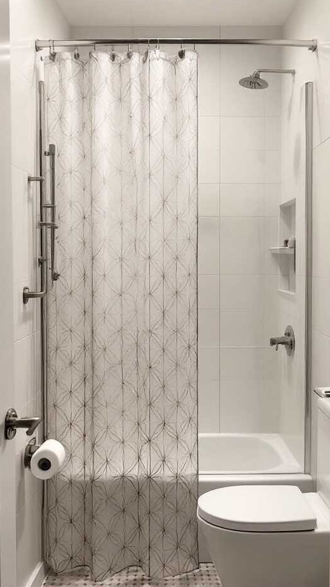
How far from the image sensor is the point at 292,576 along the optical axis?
6.88 feet

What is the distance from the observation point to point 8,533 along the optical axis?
1098 millimetres

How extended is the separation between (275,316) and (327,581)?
1458 millimetres

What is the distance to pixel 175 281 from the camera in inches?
95.4

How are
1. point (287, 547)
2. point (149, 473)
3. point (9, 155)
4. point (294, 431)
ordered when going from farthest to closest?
point (294, 431), point (149, 473), point (287, 547), point (9, 155)

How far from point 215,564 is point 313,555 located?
381 mm

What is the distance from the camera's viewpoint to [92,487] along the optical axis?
245 cm

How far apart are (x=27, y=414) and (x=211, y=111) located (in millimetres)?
1958

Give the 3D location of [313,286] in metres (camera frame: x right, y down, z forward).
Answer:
(0.69, -0.03, 2.63)

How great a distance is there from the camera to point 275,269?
3.22 meters

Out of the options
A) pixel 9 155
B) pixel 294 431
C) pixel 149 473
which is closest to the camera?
pixel 9 155

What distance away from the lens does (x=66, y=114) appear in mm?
2435

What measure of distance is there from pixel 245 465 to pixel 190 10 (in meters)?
2.48

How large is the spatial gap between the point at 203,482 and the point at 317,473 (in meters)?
0.51

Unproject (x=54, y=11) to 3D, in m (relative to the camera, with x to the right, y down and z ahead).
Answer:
(-0.54, -1.38, 2.80)

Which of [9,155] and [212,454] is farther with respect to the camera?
[212,454]

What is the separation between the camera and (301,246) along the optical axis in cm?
276

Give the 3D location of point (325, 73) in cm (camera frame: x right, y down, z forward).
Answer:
(68, -93, 241)

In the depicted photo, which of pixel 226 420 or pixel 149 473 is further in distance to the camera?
pixel 226 420

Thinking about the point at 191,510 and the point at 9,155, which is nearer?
the point at 9,155

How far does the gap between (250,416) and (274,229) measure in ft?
3.54

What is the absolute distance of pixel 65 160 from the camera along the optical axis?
2445 mm

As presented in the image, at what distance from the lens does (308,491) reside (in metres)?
2.62
